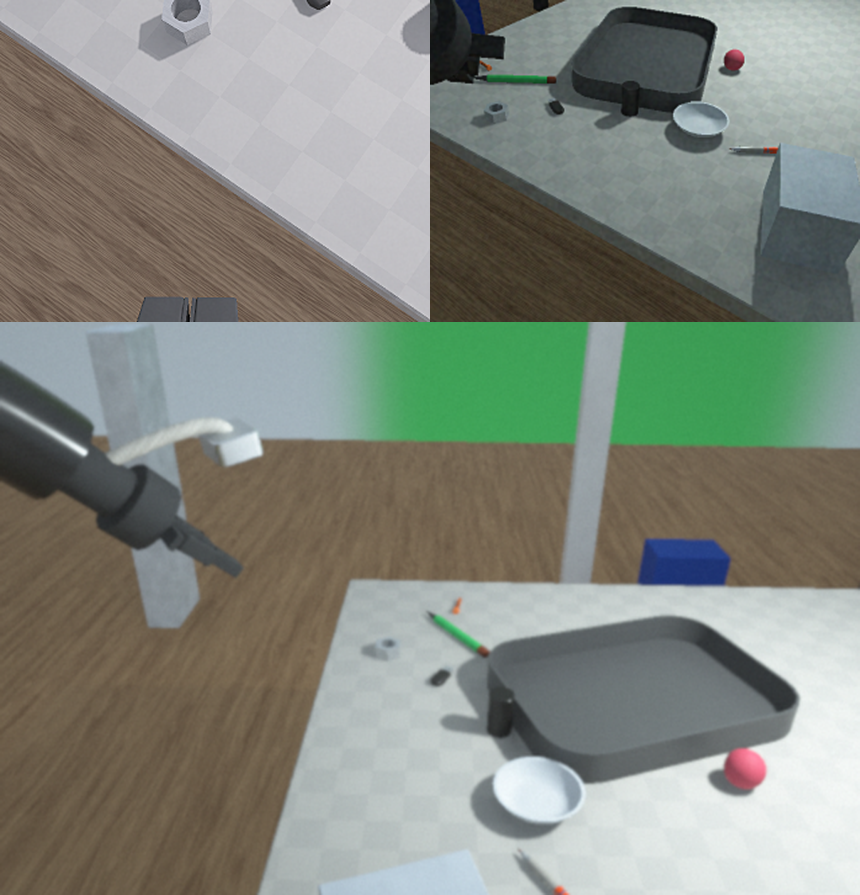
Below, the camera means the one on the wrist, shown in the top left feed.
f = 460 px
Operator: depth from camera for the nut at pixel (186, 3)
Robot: Somewhere near 13.7 inches.
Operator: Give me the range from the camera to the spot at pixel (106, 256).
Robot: I'd say 44.0 inches.
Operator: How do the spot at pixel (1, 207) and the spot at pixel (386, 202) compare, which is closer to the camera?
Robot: The spot at pixel (386, 202) is closer to the camera.
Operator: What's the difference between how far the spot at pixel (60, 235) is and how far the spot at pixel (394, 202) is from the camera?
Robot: It's 33.3 inches deeper.
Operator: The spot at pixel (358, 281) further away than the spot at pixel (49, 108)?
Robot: No.
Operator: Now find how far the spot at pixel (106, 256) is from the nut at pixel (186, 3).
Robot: That's roughly 34.5 inches.
